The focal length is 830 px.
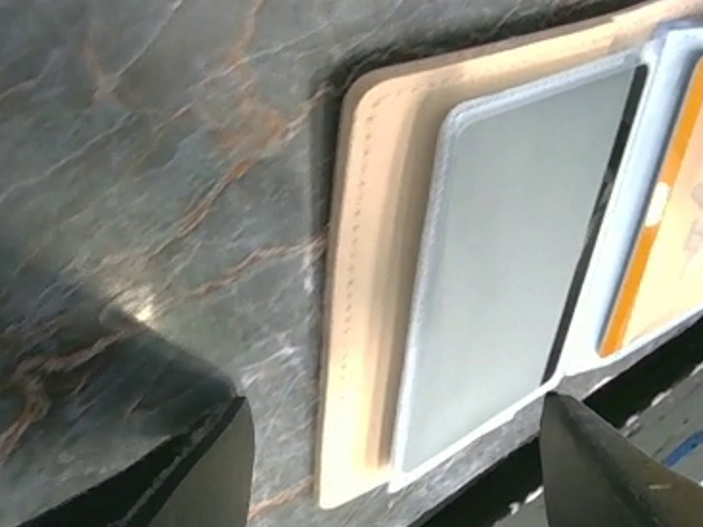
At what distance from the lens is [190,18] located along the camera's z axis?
105 mm

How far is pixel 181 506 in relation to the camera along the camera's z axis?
3.89 inches

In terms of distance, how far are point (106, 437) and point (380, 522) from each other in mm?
97

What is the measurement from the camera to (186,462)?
0.108m

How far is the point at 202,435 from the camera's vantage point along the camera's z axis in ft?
0.394

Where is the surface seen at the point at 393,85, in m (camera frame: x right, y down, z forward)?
(0.007, -0.027, 0.126)

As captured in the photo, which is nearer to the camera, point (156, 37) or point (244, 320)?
point (156, 37)

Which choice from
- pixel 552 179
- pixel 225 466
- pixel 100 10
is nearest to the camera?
pixel 100 10

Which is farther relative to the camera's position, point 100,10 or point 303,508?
point 303,508

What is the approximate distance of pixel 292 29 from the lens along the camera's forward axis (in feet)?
0.378

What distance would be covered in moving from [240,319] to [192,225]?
0.89 inches

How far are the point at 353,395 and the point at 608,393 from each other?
149 millimetres

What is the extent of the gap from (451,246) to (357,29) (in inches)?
1.86

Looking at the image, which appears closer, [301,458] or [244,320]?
[244,320]

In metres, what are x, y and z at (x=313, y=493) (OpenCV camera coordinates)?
(-0.008, 0.051, 0.183)

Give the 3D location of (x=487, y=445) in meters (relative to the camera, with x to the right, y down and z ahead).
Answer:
(0.038, 0.050, 0.226)

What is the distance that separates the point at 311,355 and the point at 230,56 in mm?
63

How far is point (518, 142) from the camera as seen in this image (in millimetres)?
149

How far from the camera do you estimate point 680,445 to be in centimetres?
35.0

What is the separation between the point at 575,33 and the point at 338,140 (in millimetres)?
50

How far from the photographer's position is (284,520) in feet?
0.595

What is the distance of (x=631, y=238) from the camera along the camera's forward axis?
19.1 centimetres

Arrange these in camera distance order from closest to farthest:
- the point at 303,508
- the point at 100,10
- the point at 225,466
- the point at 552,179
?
the point at 100,10 < the point at 225,466 < the point at 552,179 < the point at 303,508
